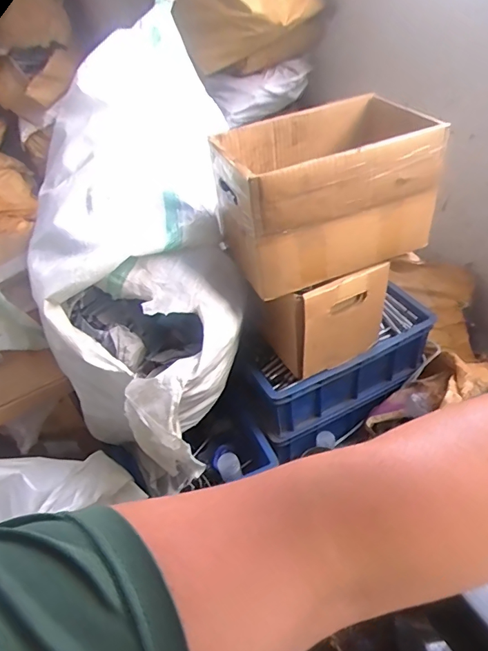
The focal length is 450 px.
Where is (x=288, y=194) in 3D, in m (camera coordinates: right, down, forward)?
(0.060, -0.172, 0.592)

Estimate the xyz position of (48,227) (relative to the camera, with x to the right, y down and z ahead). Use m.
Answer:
(-0.314, -0.158, 0.739)

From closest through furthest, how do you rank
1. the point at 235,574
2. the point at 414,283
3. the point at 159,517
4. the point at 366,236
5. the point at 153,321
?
the point at 235,574 < the point at 159,517 < the point at 366,236 < the point at 153,321 < the point at 414,283

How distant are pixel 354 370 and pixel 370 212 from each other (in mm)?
333

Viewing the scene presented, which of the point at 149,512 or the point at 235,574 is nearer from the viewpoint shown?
the point at 235,574

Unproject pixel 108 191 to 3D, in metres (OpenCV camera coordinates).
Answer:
(-0.260, -0.257, 0.878)

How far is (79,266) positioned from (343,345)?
47.0cm

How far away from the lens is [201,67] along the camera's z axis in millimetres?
1237

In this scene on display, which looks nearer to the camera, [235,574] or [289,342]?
[235,574]

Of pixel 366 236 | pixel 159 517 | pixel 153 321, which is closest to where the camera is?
pixel 159 517

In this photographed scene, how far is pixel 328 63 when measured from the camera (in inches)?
52.95

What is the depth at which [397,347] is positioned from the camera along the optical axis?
2.935 ft

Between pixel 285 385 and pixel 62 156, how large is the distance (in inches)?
22.40

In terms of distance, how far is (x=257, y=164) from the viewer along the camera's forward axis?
0.756m

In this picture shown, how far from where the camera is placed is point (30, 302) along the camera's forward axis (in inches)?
39.15

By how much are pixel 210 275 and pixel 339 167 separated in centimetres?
25.0

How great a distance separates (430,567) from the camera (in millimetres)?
204

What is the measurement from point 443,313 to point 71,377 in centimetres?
86.3

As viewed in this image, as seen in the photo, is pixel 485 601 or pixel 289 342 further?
pixel 289 342

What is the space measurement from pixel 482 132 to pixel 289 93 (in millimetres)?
577

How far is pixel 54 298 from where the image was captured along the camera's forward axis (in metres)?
0.662

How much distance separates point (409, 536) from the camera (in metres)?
0.197

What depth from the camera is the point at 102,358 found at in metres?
0.711
